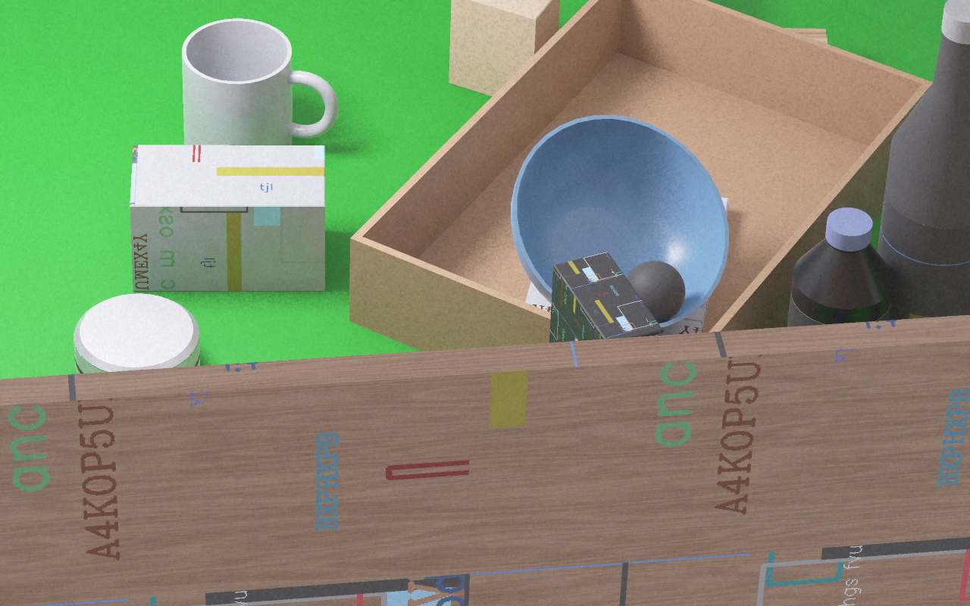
What's the z-distance of the mug at <245, 87> from the camera?
Answer: The mug at <245, 87> sits 2.73 meters from the camera.
Is the box at <228, 217> more distant from the camera than 4 meters? Return a boolean.
Answer: False
Less than 1.6 meters from the camera: is that where the bowl at <619, 205> is? Return a boolean.
Answer: False
Tell me the distance from the viewpoint to the point at <937, 295>.
Answer: Along the camera's viewing axis, the point at <937, 295> is 2.55 meters out.
Tell me if the point at <872, 126> is beyond 1.4 meters from the camera. Return a boolean.
Answer: True
Say how far the bowl at <619, 205> is from the ball at <658, 288>.
Answer: The direct distance between the bowl at <619, 205> and the ball at <658, 288> works out to 0.11 meters.
